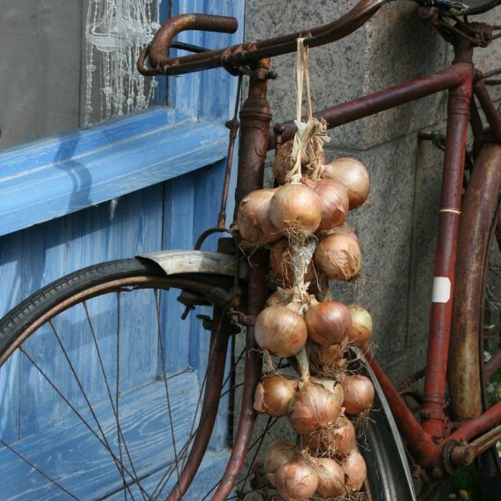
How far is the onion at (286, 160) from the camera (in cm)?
240.4
